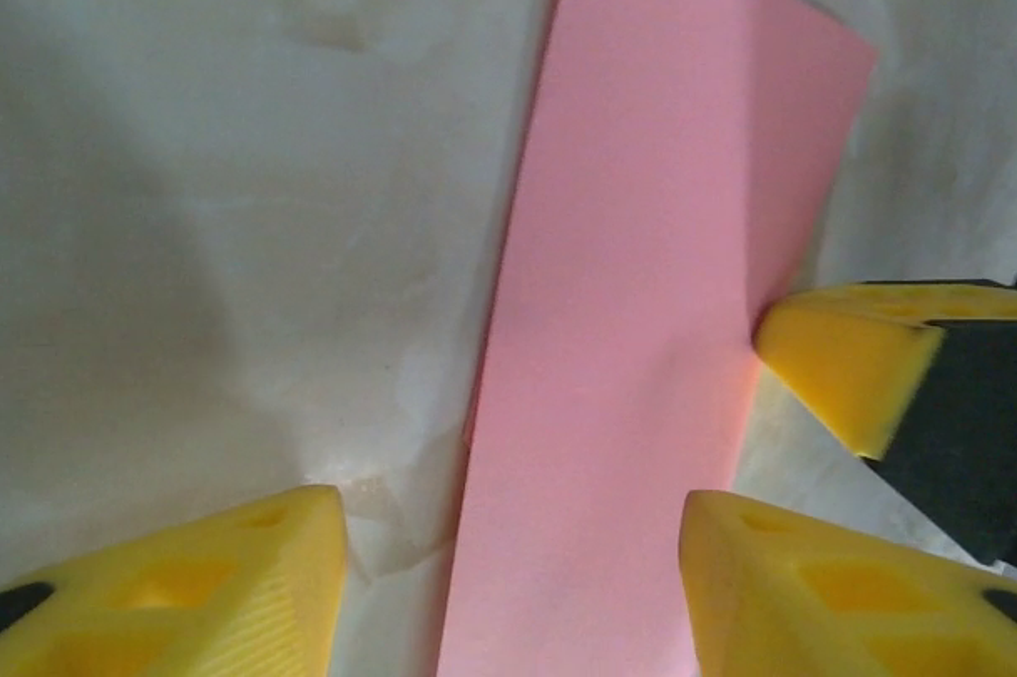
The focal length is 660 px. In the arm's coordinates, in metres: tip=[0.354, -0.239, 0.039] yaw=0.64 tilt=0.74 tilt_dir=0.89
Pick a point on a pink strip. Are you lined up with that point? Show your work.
Pink strip: pixel (654, 291)
Going straight down, the gripper lands at: (421, 455)
Offset right in the picture ~ 0.058 m
Offset up in the picture ~ 0.018 m
Picture right, in the arm's axes = (cos(yaw), sin(yaw)) = (cos(0.64), sin(0.64)) = (0.802, 0.597)
Picture up, in the arm's axes = (-sin(yaw), cos(yaw)) = (-0.597, 0.802)
Move = offset right * picture right + offset up * picture up = 0.058 * (0.802, 0.597) + 0.018 * (-0.597, 0.802) = (0.036, 0.049) m
Goal = tip + move = (0.354, -0.239) + (0.036, 0.049) = (0.390, -0.190) m
Distance to move = sqrt(0.036**2 + 0.049**2) = 0.061 m
Lined up (within 0.02 m)? 0.061 >= 0.02, so no
